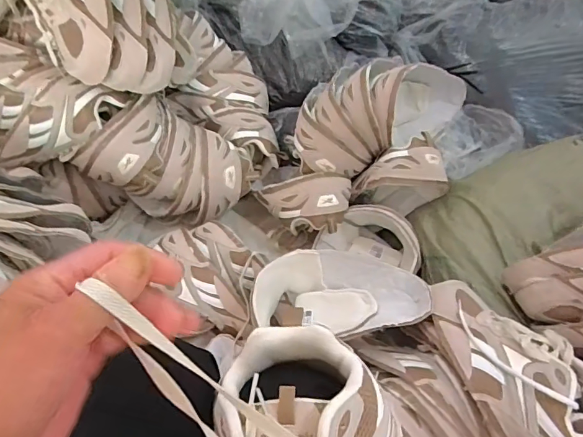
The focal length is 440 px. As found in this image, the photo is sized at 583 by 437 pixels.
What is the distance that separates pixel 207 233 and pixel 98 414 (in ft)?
1.400

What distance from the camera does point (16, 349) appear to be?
174 millimetres

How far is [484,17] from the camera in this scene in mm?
996

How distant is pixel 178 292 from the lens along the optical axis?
2.160ft

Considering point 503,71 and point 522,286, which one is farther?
point 503,71

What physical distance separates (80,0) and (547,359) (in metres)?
0.689

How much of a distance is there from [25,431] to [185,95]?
74.2cm

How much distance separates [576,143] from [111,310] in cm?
83.4

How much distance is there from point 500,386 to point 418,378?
91mm

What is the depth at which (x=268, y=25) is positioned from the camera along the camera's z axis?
0.882m

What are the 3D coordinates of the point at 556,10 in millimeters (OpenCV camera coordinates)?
(623, -489, 1041)

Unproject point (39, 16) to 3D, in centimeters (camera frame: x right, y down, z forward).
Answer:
(-32.5, -26.0, 57.0)

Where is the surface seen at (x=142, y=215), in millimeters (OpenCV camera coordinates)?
(-281, -5, 832)

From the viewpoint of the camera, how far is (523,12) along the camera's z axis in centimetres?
105.3

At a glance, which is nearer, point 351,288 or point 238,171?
point 351,288

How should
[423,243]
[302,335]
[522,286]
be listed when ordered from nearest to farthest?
[302,335] < [522,286] < [423,243]

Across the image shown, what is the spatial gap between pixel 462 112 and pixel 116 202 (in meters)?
0.715

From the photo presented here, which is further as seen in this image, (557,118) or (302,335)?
(557,118)

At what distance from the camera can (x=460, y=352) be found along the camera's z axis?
518mm

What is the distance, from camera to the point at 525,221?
2.364ft

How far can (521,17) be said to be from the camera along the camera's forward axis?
1.038 metres

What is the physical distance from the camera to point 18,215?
1.890 feet

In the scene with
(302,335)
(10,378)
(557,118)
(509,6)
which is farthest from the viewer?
(509,6)
